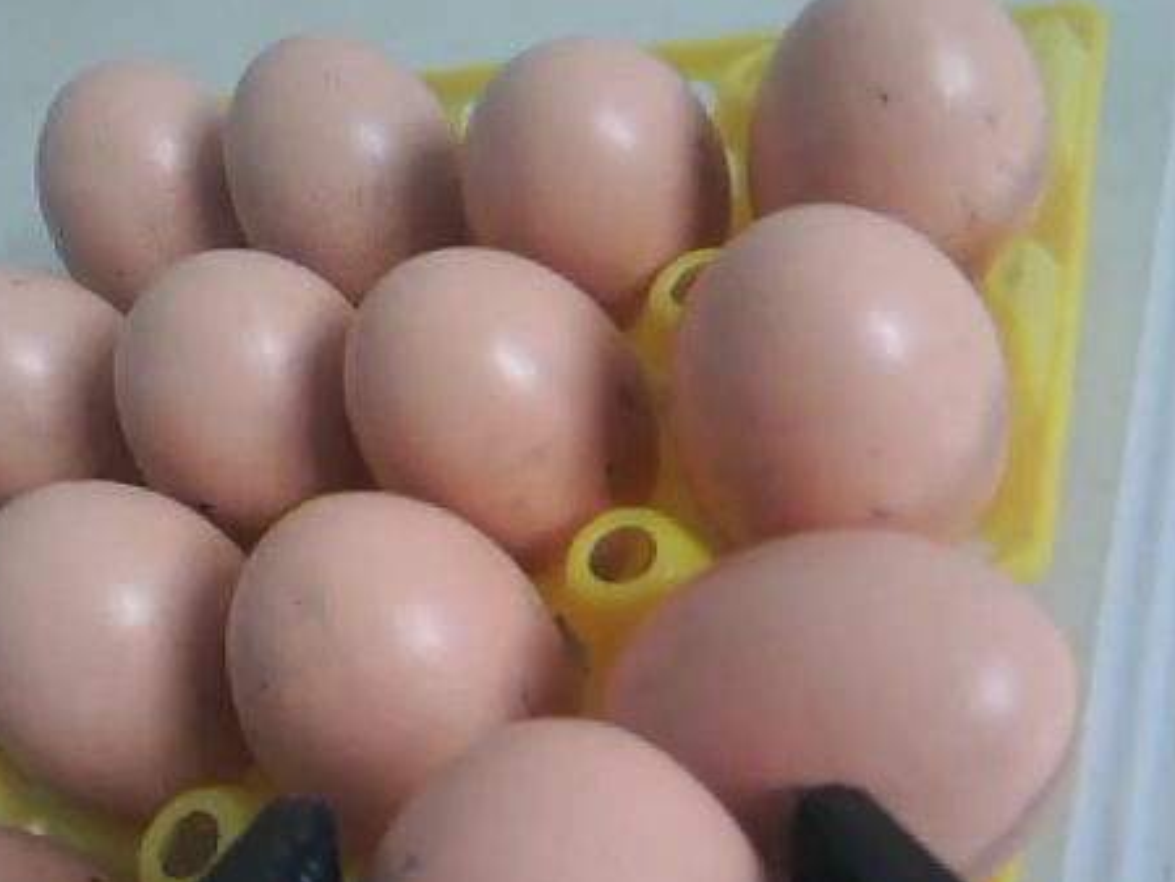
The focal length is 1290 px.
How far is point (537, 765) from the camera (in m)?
0.10
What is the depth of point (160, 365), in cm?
18.3
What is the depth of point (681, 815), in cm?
9.9
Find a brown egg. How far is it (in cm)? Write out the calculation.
Position in the image: (95, 584)
Endpoints: (95, 482), (103, 806)
Span in pixels = √((103 − 95)² + (806 − 482)²) = 324 px
Physical span ≈ 4.3 cm
Depth = focal length × physical span / span in pixels = 1290 × 4.3 / 324 = 17.1 cm
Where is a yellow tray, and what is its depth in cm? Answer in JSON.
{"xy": [631, 558], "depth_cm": 16.3}
